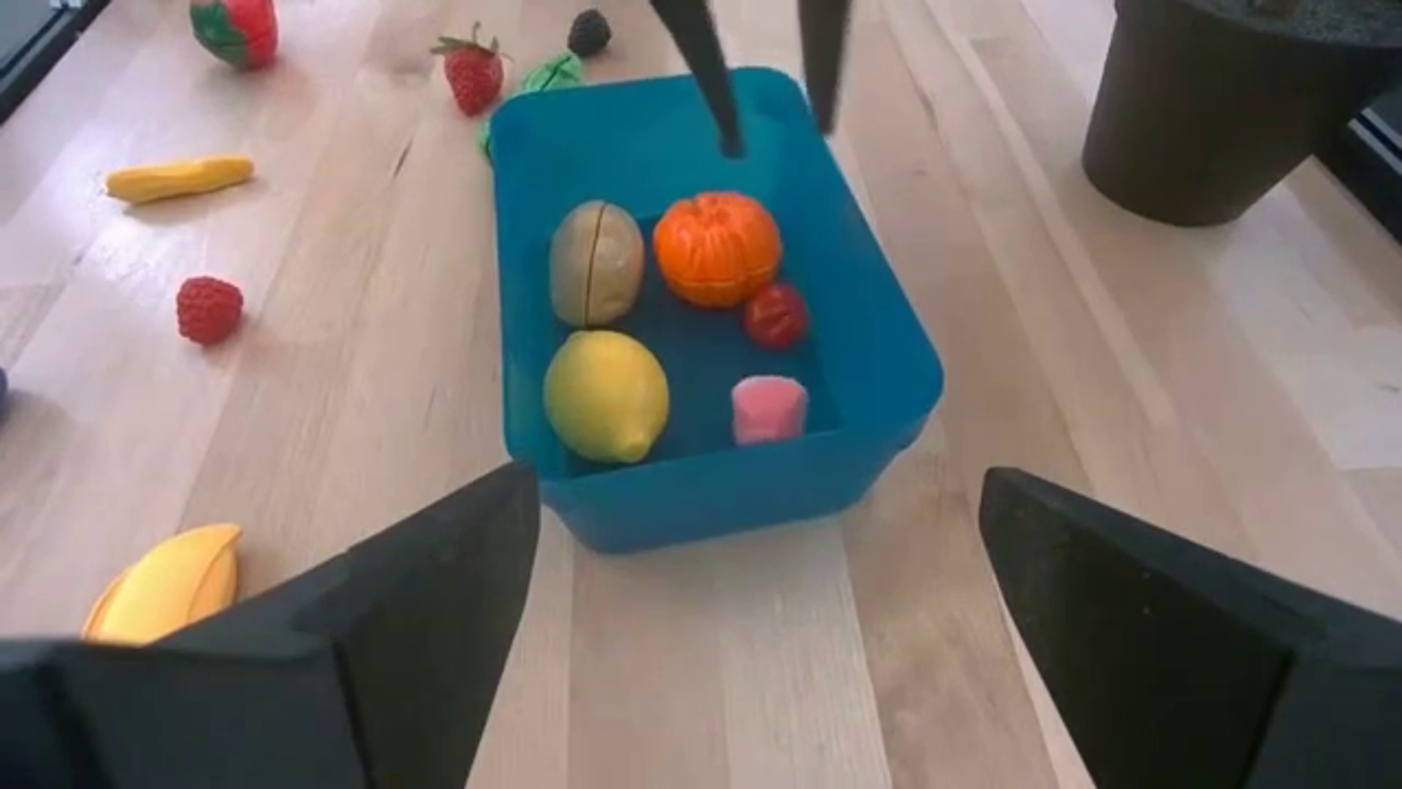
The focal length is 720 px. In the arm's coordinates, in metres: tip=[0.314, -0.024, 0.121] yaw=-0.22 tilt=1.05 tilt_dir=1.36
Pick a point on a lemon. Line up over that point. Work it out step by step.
Lemon: pixel (605, 380)
Spot straight below the gripper: (738, 743)
Gap right in the image ≈ -0.043 m
Gap up in the image ≈ 0.101 m
Image right, in the arm's axes = (cos(yaw), sin(yaw)) = (cos(-0.22), sin(-0.22)) = (0.976, -0.218)
Image up, in the arm's axes = (-sin(yaw), cos(yaw)) = (0.218, 0.976)
Move = gap right × image right + gap up × image up = -0.043 × (0.976, -0.218) + 0.101 × (0.218, 0.976) = (-0.020, 0.108) m
New position = tip + move = (0.314, -0.024) + (-0.020, 0.108) = (0.294, 0.084) m
Distance to move = √((-0.020)² + 0.108²) = 0.110 m
Lined up before moving (within 0.02 m)? 0.110 ≥ 0.02, so no
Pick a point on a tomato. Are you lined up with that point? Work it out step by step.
Tomato: pixel (776, 314)
Spot straight below the gripper: (738, 743)
Gap right in the image ≈ 0.019 m
Gap up in the image ≈ 0.151 m
Image right, in the arm's axes = (cos(yaw), sin(yaw)) = (cos(-0.22), sin(-0.22)) = (0.976, -0.218)
Image up, in the arm's axes = (-sin(yaw), cos(yaw)) = (0.218, 0.976)
Move = gap right × image right + gap up × image up = 0.019 × (0.976, -0.218) + 0.151 × (0.218, 0.976) = (0.051, 0.143) m
New position = tip + move = (0.314, -0.024) + (0.051, 0.143) = (0.365, 0.119) m
Distance to move = √(0.051² + 0.143²) = 0.152 m
Lined up (within 0.02 m)? 0.152 ≥ 0.02, so no
